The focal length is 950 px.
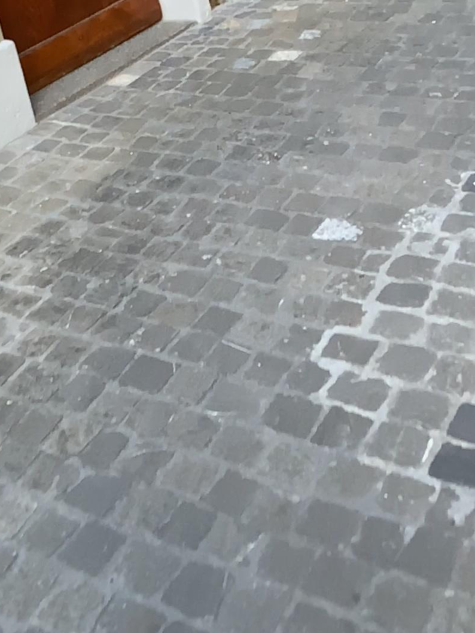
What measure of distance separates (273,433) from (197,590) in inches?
14.4

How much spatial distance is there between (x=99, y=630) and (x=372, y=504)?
49cm

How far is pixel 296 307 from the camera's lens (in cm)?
214

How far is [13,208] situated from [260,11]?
5.53ft

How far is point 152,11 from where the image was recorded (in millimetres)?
3906

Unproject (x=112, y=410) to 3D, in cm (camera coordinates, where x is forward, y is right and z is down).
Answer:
(194, -25, 19)

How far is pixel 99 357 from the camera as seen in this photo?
210cm

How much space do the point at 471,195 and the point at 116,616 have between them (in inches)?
55.7

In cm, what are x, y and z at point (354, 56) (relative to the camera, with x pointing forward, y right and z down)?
(332, 42, -92)

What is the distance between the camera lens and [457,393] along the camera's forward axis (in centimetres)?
185

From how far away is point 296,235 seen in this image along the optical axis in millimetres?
2384

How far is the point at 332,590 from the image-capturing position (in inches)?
59.8

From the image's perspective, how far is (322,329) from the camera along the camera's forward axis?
6.76 ft

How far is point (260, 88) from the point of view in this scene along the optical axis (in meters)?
3.20

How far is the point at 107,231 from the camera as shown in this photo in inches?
99.9

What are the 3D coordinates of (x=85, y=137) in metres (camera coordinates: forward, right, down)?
(3.06, -0.50, -0.59)
